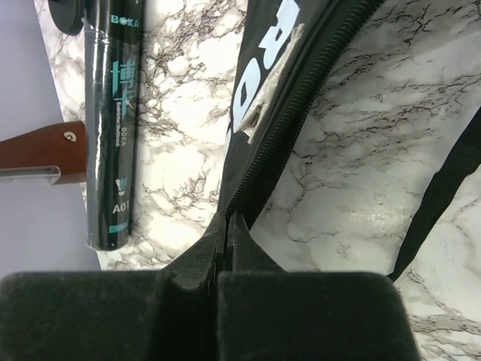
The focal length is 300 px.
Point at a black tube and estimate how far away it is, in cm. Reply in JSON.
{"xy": [113, 22], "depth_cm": 34.9}
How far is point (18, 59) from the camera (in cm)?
59.6
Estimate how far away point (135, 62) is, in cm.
39.2
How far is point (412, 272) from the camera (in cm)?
24.6
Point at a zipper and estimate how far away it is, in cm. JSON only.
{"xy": [249, 180], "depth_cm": 14.2}
